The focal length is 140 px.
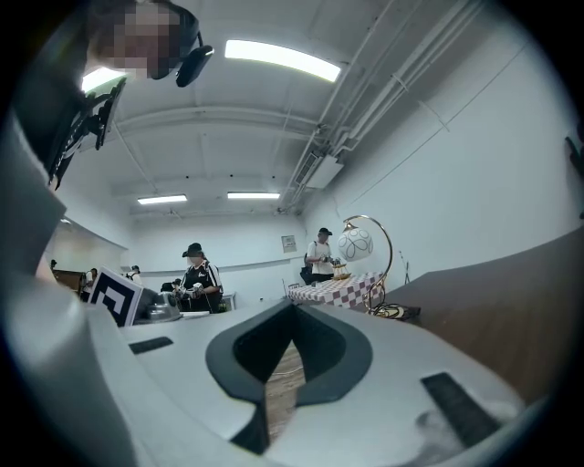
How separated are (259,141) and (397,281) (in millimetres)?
3493

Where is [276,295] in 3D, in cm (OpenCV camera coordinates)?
(-49.5, 186.5, 375.2)

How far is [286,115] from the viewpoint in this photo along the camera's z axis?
72.80 inches

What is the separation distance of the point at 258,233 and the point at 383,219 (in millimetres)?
3286

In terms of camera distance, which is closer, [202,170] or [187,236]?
[202,170]

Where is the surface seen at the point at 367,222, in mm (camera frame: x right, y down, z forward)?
(1383, -163, 2381)

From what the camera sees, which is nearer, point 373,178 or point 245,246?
point 373,178

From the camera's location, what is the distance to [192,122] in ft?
5.044

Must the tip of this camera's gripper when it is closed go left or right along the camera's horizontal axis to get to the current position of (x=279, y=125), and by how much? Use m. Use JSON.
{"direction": "left", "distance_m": 0.235}

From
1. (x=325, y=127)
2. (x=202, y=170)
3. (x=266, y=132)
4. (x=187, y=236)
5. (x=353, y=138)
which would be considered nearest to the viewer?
(x=325, y=127)

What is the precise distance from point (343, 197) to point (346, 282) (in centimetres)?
198.9

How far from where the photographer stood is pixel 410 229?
164.4cm

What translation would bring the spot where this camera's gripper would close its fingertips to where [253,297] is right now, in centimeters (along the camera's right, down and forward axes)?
(-109.8, 180.6, 340.3)

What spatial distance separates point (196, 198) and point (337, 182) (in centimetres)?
367.5

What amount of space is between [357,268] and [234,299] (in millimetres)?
3169

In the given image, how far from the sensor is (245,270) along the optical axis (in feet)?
12.002

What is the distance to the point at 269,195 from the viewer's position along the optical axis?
308.8 cm

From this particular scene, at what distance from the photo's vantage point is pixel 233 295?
2.877 meters

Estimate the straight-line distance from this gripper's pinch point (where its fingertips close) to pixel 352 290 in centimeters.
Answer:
138.4

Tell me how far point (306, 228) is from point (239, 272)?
8.282ft

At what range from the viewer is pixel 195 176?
2656 millimetres

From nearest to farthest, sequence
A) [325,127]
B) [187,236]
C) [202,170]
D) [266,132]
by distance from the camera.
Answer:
[325,127], [266,132], [202,170], [187,236]

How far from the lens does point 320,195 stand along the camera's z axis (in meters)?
3.705

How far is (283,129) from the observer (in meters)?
1.937

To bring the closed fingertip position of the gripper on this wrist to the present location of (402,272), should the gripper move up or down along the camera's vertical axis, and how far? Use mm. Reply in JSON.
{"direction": "down", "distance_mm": 594}

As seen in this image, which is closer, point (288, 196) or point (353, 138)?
point (353, 138)

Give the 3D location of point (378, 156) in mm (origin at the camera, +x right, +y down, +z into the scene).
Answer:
(1457, -1276, 1967)
